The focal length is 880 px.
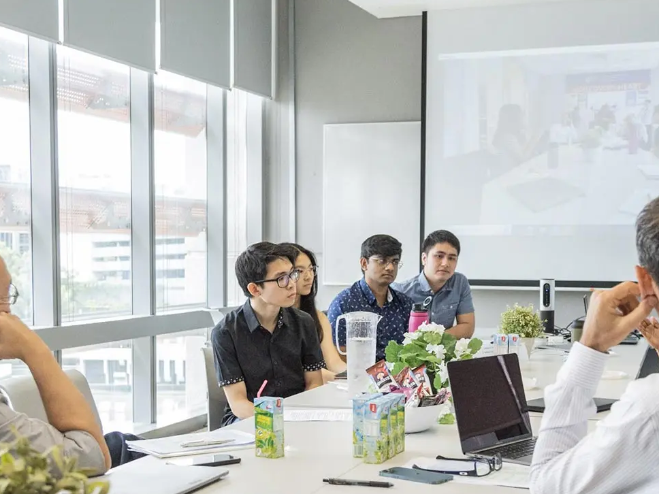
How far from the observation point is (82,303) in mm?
5321

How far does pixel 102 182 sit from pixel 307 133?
89.2 inches

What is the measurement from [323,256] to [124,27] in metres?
2.63

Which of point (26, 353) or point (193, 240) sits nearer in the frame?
point (26, 353)

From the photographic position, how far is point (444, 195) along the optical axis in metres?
6.84

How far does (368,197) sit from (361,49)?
120 cm

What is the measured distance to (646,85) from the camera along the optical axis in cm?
632

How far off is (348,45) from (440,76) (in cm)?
85

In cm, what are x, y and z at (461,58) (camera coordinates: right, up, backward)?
(100, 144, -674)

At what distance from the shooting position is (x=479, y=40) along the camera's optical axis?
264 inches

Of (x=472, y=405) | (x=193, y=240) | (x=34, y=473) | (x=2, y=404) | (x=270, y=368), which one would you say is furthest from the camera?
(x=193, y=240)

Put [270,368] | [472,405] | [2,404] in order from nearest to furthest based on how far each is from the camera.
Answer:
1. [2,404]
2. [472,405]
3. [270,368]

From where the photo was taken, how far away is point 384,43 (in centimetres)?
707

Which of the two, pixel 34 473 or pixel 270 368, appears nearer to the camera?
pixel 34 473

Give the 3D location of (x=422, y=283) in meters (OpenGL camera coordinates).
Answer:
(0.56, -0.22, -5.29)

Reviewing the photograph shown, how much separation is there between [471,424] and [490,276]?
4554mm

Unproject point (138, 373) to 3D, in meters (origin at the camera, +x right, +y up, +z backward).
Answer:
(-1.27, -0.84, -5.87)

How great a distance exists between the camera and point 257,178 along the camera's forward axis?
725 cm

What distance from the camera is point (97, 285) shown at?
17.9 feet

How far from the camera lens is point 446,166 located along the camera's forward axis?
6820 mm

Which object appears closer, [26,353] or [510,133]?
[26,353]

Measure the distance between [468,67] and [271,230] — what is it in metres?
2.09

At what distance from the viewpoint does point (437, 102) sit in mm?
6808
